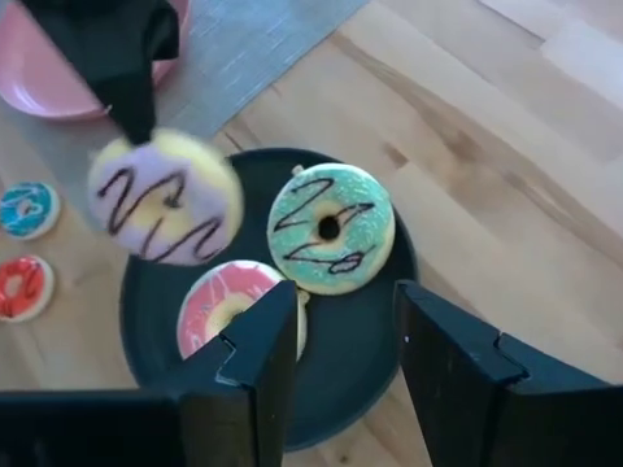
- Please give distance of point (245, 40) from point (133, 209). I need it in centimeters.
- Approximately 20.9 cm
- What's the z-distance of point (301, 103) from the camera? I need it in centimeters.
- Approximately 34.1 cm
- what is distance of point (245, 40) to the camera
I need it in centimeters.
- Approximately 37.1 cm
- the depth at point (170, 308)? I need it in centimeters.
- Approximately 30.0 cm
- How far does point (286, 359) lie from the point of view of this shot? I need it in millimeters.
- Approximately 82 mm
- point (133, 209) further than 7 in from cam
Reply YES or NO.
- YES
